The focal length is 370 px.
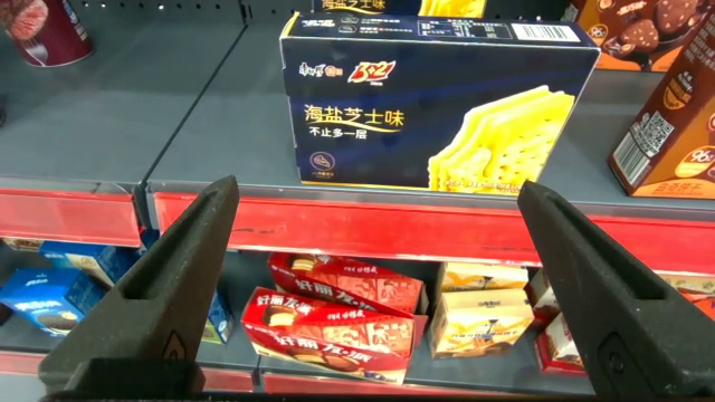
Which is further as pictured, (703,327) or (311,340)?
(311,340)

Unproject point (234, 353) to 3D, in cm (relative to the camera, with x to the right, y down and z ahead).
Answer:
(-18.8, 23.8, 56.5)

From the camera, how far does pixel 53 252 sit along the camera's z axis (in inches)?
21.39

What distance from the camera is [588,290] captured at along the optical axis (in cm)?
8.5

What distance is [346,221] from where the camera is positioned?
24.6 centimetres

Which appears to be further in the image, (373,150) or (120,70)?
(120,70)

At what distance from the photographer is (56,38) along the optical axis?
35.1 cm

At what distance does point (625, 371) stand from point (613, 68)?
14.42 inches

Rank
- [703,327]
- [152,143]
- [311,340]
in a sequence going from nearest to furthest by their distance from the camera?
[703,327] → [152,143] → [311,340]

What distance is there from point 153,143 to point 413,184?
203 millimetres

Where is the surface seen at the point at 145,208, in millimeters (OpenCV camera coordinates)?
(-148, 6, 258)

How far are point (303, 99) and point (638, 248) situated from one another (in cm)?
23.5

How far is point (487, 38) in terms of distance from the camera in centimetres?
17.6

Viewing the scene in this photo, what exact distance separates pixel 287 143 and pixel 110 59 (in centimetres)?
24.4

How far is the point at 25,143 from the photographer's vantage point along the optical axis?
28.4cm

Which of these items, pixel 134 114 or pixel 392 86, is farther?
pixel 134 114

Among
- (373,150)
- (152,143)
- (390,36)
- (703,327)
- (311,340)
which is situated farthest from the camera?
(311,340)

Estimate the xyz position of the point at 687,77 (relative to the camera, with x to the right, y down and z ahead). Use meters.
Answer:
(0.181, -0.067, 0.197)

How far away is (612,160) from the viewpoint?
0.831 ft

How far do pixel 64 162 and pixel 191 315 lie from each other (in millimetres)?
261

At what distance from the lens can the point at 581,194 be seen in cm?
24.1

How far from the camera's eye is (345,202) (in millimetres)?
242

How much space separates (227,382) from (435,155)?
0.523m
